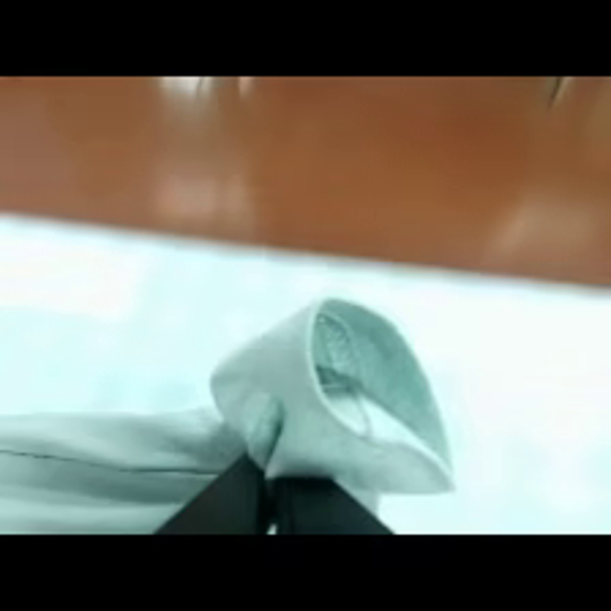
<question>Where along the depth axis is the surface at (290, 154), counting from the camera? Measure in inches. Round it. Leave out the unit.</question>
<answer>30</answer>
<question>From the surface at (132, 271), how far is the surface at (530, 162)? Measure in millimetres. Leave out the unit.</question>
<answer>499</answer>
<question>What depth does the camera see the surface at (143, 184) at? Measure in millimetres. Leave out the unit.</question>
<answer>824</answer>
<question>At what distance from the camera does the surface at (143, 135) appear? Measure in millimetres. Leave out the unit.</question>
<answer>779</answer>
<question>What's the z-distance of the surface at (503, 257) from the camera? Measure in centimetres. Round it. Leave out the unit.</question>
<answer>78</answer>
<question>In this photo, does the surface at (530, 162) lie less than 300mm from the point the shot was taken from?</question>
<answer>no</answer>
